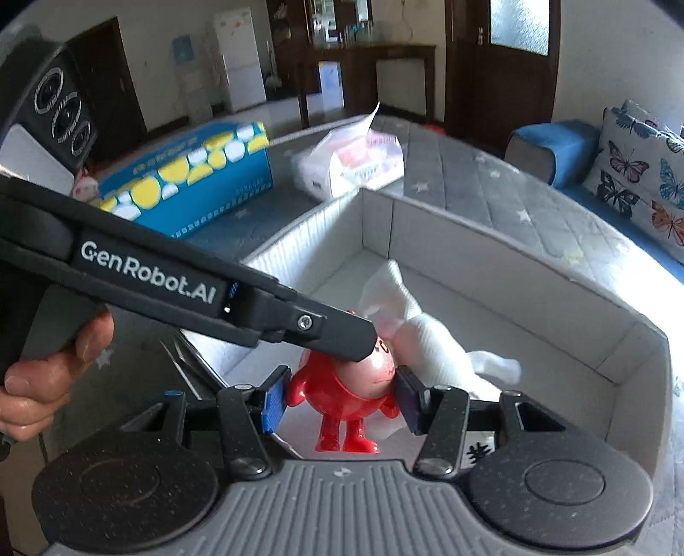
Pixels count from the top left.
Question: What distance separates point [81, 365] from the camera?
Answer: 9.2 cm.

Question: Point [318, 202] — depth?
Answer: 37.3 cm.

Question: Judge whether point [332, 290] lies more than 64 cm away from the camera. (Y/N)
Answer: N.

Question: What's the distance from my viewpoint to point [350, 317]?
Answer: 12.4 cm.

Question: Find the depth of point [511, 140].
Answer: 92.4 cm.

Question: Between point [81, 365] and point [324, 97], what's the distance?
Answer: 433.3 cm.

